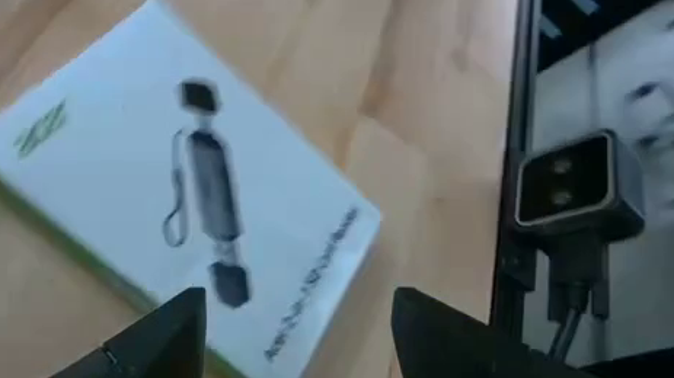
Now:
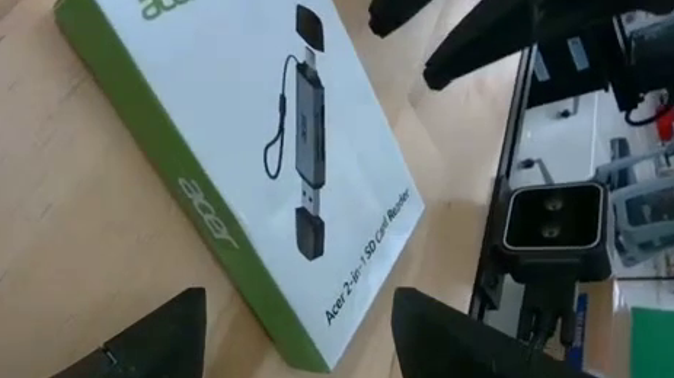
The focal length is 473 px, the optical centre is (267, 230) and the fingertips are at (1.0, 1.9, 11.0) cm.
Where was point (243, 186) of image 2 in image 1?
[145, 261]
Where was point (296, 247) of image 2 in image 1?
[216, 300]
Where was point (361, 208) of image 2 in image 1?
[294, 242]
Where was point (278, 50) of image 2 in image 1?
[164, 132]
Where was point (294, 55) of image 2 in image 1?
[184, 130]
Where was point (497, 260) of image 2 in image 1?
[515, 238]
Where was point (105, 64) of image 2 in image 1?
[10, 198]
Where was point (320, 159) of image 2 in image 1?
[232, 212]
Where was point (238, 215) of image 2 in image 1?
[143, 288]
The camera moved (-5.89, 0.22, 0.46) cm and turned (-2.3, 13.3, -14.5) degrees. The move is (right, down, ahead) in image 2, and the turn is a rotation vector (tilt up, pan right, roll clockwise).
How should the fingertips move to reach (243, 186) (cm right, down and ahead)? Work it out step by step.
Match in image 1: (145, 261)
Lens distortion: small
Corrected for the turn = (145, 261) rotated by (2.3, -13.3, 14.5) degrees = (17, 195)
Disparity in x = 17 − 243 = -226 px
Pixels from centre = 17 − 267 = -250 px
Depth = (focal length × move right − pixels from centre × move ahead) ÷ disparity = (473 × (-5.89) − (-250) × 0.46) ÷ (-226) = (-2785.97 − (-115)) ÷ (-226) = -2670.97 ÷ (-226) = 11.8 cm
Right of the camera = (x − centre x) × depth ÷ focal length = (243 − 267) × 11.8 ÷ 473 = -0.6 cm
Down from the camera = (y − centre y) × depth ÷ focal length = (186 − 230) × 11.8 ÷ 473 = -1.1 cm
From the fingertips = (right, down, depth) − fingertips = (-0.6, -1.1, 11.8) − (1.0, 1.9, 11.0) = (-1.6, -3.0, 0.8) cm
Between the fingers? no
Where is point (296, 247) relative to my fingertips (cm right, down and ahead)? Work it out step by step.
Match in image 1: (216, 300)
Lens distortion: small
Corrected for the turn = (216, 300) rotated by (2.3, -13.3, 14.5) degrees = (87, 254)
Disparity in x = 87 − 296 = -209 px
Pixels from centre = 87 − 267 = -180 px
Depth = (focal length × move right − pixels from centre × move ahead) ÷ disparity = (473 × (-5.89) − (-180) × 0.46) ÷ (-209) = (-2785.97 − (-82.8)) ÷ (-209) = -2703.17 ÷ (-209) = 12.9 cm
Right of the camera = (x − centre x) × depth ÷ focal length = (296 − 267) × 12.9 ÷ 473 = 0.8 cm
Down from the camera = (y − centre y) × depth ÷ focal length = (247 − 230) × 12.9 ÷ 473 = 0.5 cm
From the fingertips = (right, down, depth) − fingertips = (0.8, 0.5, 12.9) − (1.0, 1.9, 11.0) = (-0.2, -1.4, 1.9) cm
Between the fingers? no
